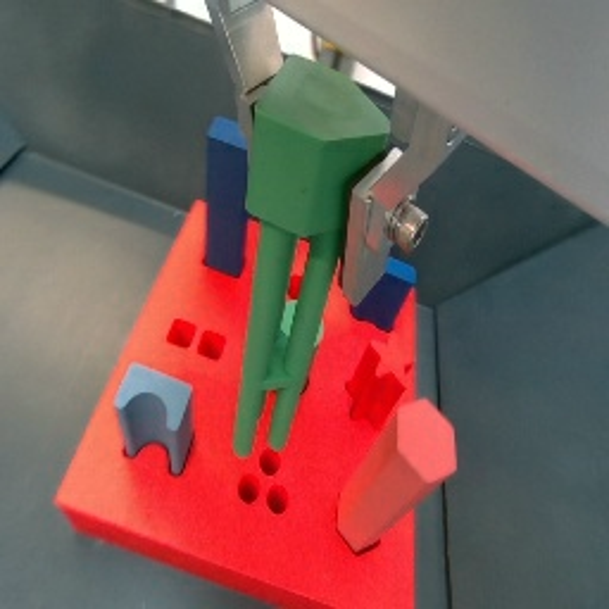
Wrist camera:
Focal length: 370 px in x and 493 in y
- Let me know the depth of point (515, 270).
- about 39.0 cm
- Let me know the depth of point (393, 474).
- about 18.2 cm
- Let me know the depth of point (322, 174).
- about 11.1 cm
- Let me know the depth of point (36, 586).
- about 24.1 cm
